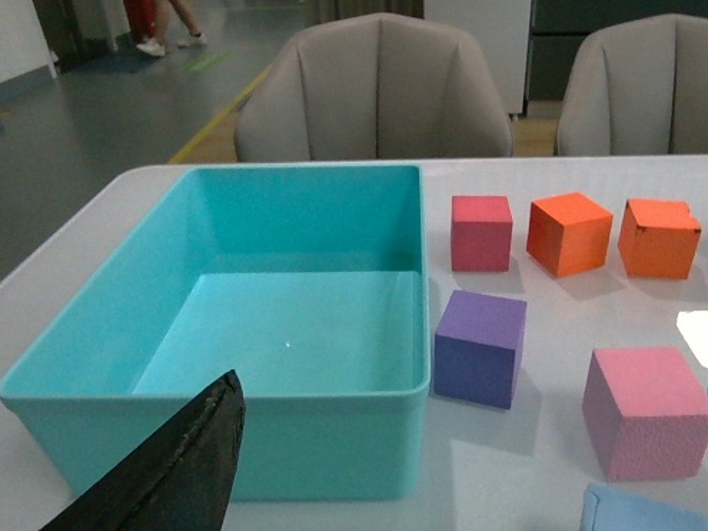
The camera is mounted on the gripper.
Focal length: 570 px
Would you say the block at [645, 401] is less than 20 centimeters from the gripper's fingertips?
no
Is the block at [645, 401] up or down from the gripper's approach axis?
down
